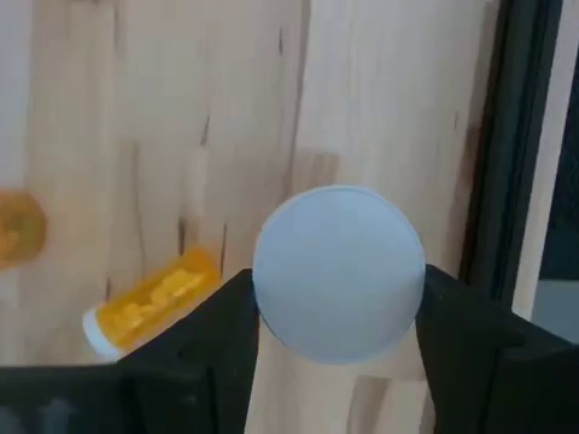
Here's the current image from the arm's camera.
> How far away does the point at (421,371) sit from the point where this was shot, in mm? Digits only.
83
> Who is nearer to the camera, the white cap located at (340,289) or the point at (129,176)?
white cap located at (340,289)
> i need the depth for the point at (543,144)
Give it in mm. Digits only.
201
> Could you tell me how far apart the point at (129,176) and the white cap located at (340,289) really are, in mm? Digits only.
142
